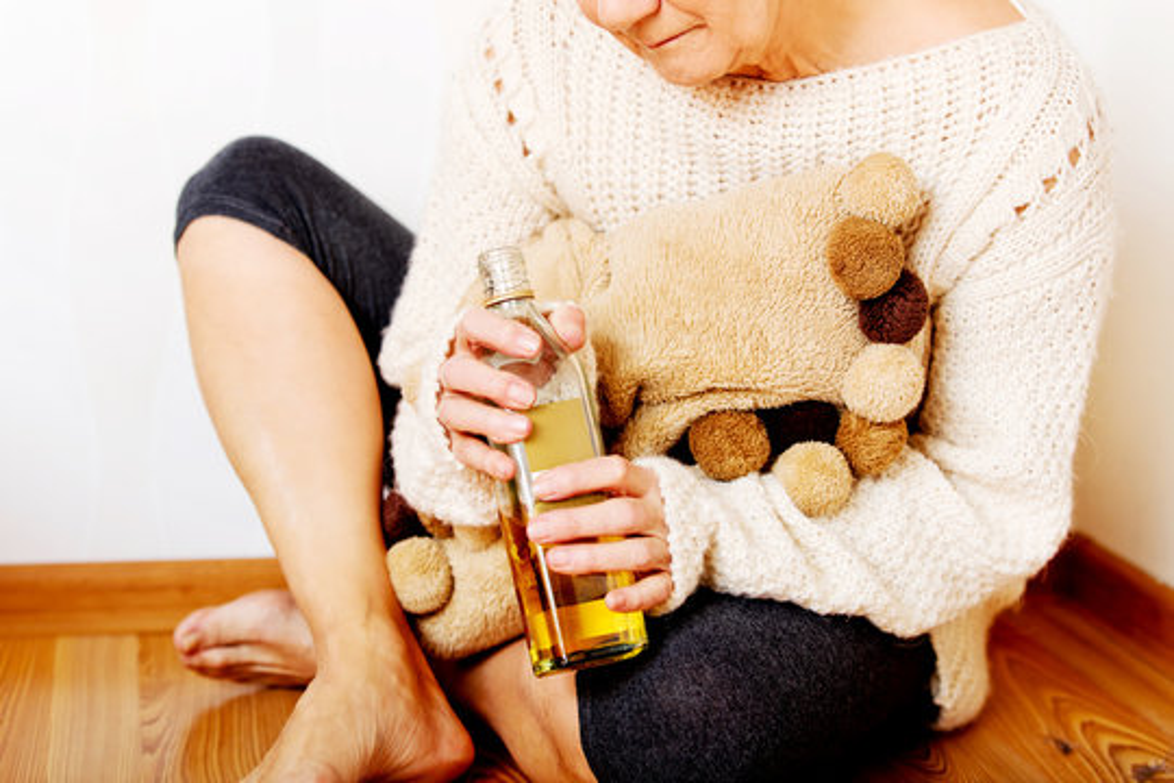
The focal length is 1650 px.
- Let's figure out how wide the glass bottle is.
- The real width of the glass bottle is roughly 6.6 centimeters.
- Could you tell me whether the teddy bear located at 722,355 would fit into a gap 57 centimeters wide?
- Yes.
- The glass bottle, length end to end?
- The span of the glass bottle along its longest direction is 26.9 centimeters.
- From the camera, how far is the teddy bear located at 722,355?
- The depth at the teddy bear located at 722,355 is 110.3 centimeters.
